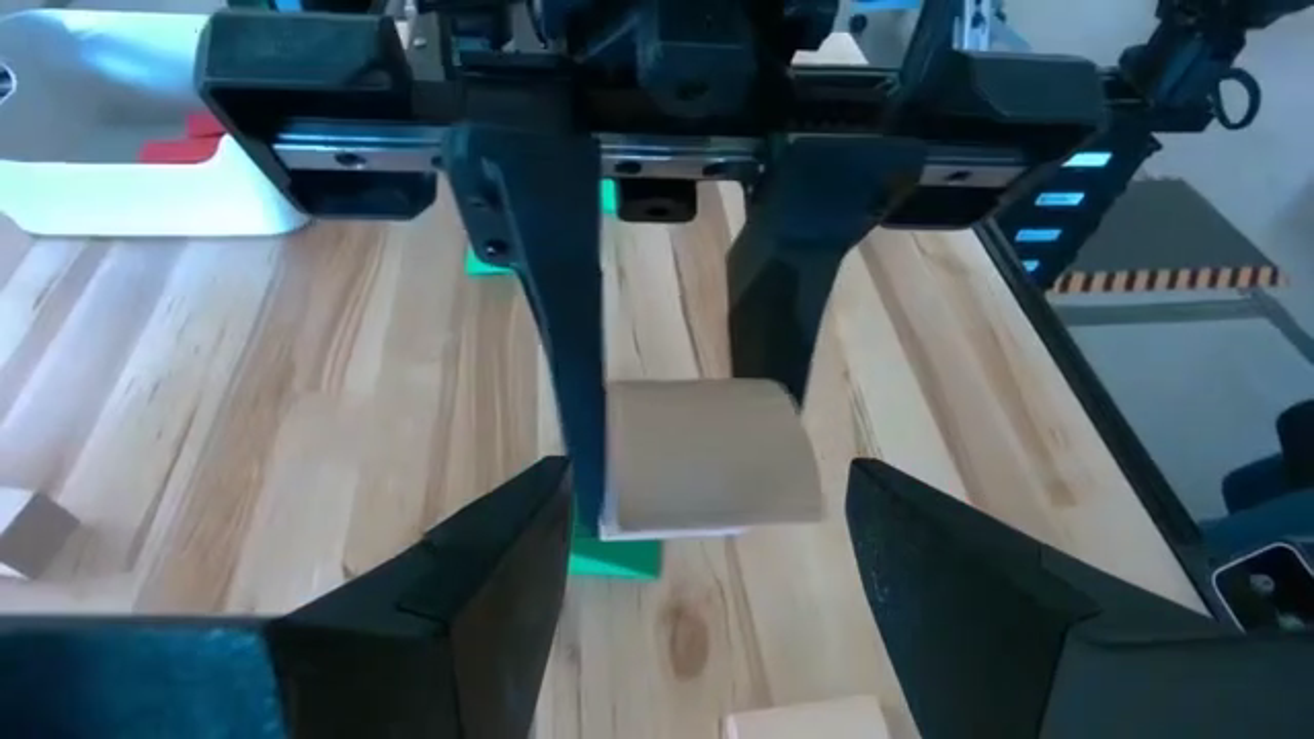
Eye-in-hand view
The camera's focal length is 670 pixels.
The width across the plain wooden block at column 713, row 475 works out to 0.038 meters.
